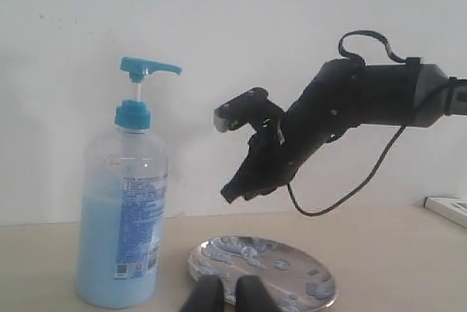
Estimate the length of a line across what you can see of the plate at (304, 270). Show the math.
Actual span: about 20.3 cm
Edges: (187, 258), (337, 289)
Span in the image = sqrt((337 - 187)^2 + (289 - 258)^2) = 153 px
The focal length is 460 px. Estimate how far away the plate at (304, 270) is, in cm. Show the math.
Depth = focal length * actual span / span in the image = 460 * 20.3 / 153 = 61.0 cm
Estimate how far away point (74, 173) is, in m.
0.685
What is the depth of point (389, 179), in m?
1.028
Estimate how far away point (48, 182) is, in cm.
67.3
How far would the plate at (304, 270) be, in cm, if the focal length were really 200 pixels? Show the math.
Depth = focal length * actual span / span in the image = 200 * 20.3 / 153 = 26.5 cm
